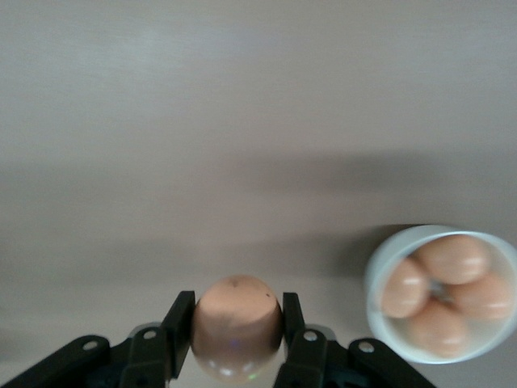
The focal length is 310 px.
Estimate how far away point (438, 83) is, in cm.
24.3
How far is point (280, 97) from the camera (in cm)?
24.5
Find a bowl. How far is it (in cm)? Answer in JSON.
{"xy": [440, 293], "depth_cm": 25.7}
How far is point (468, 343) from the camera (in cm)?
25.5
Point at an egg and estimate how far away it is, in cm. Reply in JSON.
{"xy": [238, 318], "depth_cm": 13.8}
